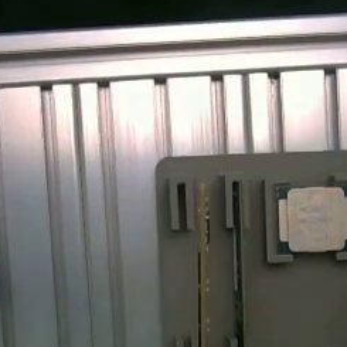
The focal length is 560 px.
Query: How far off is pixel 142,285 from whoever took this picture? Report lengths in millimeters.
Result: About 388 mm from the camera.
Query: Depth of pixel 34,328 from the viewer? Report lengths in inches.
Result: 15.1 in, roughly.
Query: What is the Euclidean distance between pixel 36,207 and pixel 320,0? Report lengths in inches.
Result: About 39.1 in apart.
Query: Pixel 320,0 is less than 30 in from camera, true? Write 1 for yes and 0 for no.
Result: 0
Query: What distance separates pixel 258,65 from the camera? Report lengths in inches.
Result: Approximately 15.8 in.
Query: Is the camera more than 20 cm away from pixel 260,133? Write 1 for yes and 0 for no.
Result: 1
